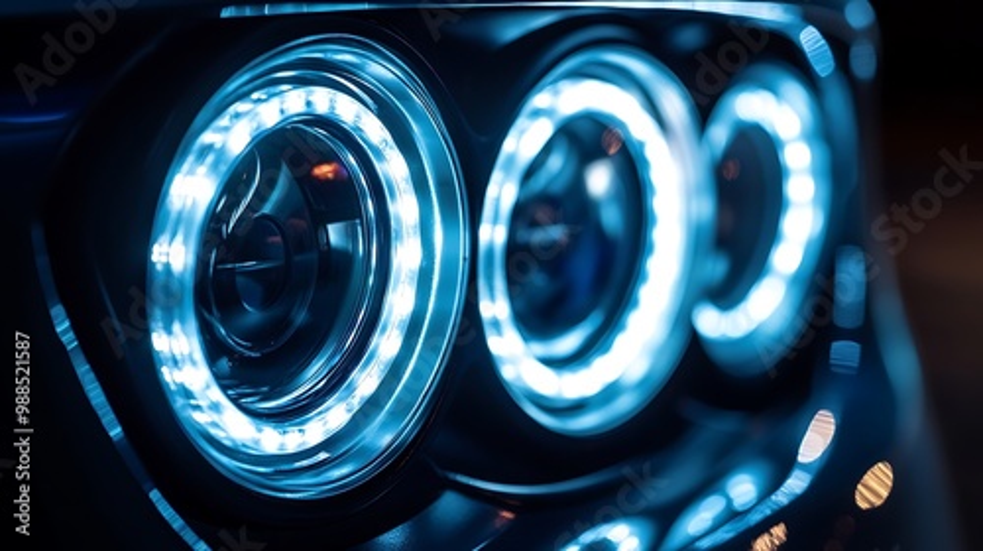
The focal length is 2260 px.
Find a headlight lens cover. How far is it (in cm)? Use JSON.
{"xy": [309, 268], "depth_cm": 62.3}
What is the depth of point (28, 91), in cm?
50.7
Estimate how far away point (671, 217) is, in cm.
69.9
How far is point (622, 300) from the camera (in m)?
0.700
